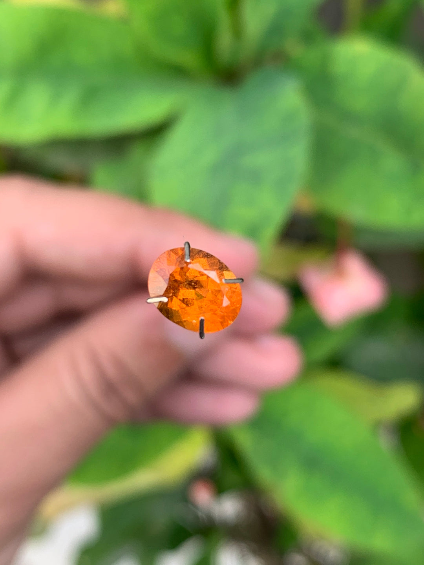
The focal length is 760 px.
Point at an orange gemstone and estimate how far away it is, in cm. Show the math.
Pixel: (194, 290)
Endpoints: (154, 263), (236, 316)
Size in the image = √((236 − 154)² + (316 − 263)²) = 98 px
Actual size ≈ 1.3 cm
Distance = focal length × actual size / size in the image = 760 × 1.3 / 98 = 10.1 cm
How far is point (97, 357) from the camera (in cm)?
13.7
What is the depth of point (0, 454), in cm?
12.9
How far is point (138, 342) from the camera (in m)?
0.138
